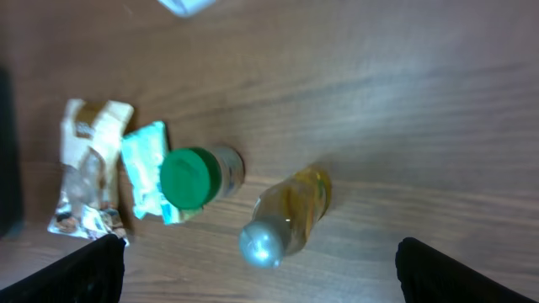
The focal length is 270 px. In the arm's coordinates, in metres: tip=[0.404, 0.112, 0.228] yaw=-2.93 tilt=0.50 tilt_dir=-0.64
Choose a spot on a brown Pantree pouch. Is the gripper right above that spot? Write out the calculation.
Brown Pantree pouch: at (87, 219)
Where the gripper would land: (336, 170)
Gap right in the picture ~ -0.364 m
Gap up in the picture ~ -0.091 m
Picture right, in the arm's axes = (cos(yaw), sin(yaw)) = (cos(-2.93), sin(-2.93)) = (-0.978, -0.210)
Picture up, in the arm's axes = (-sin(yaw), cos(yaw)) = (0.210, -0.978)
Move = gap right * picture right + gap up * picture up = -0.364 * (-0.978, -0.210) + (-0.091) * (0.210, -0.978) = (0.337, 0.165) m
Goal = tip + move = (0.404, 0.112) + (0.337, 0.165) = (0.741, 0.277) m
Distance to move = sqrt(0.337**2 + 0.165**2) = 0.375 m
Lined up (within 0.02 m)? 0.375 >= 0.02, so no
